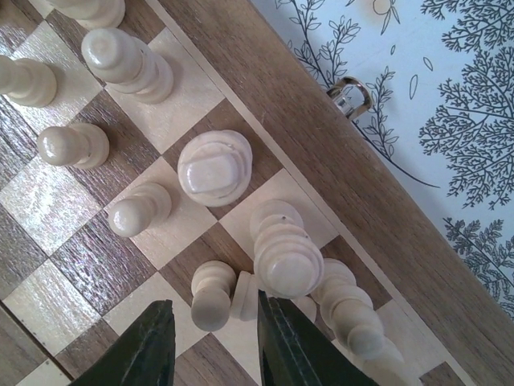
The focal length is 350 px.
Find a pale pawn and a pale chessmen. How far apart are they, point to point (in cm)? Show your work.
Pale pawn: at (73, 145), depth ≈ 10.0 cm
Pale chessmen: at (19, 78), depth ≈ 10.4 cm
Offset in the image plane ≈ 2.8 cm
Depth offset = 10.4 - 10.0 = 0.4 cm
Straight-line distance = sqrt(offset in the image plane^2 + depth offset^2) = sqrt(2.8^2 + 0.4^2) = 2.8 cm
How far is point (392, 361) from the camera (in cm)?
11.0
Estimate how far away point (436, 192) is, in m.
0.14
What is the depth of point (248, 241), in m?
0.12
